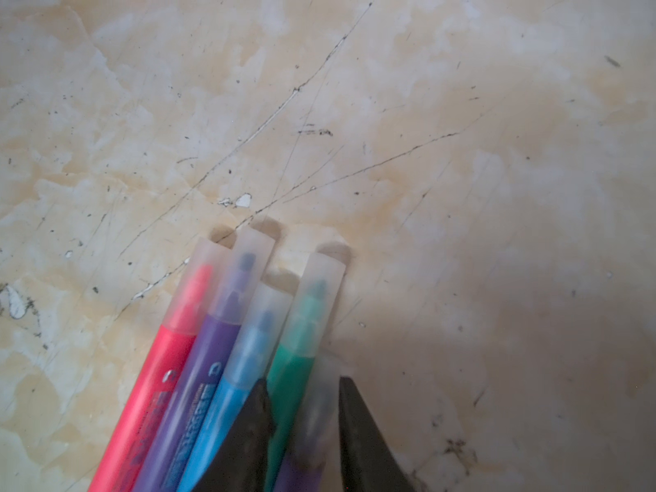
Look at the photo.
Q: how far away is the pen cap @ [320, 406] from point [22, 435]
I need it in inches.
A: 5.2 in
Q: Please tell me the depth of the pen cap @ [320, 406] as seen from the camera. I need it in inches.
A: 4.2 in
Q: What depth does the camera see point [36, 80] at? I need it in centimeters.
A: 13.7 cm
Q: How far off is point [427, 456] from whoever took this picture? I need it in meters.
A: 0.108 m
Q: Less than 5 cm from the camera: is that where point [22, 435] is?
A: no
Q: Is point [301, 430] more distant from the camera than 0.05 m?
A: yes
